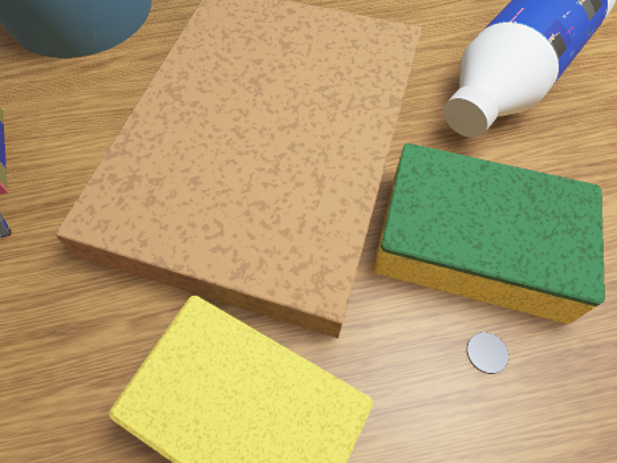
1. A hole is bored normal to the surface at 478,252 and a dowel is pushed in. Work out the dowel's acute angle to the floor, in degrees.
90
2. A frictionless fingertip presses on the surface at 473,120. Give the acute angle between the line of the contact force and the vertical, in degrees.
90
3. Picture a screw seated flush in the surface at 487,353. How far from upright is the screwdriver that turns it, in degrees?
0
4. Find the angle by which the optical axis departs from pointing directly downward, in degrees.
27
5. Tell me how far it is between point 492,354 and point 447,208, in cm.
8
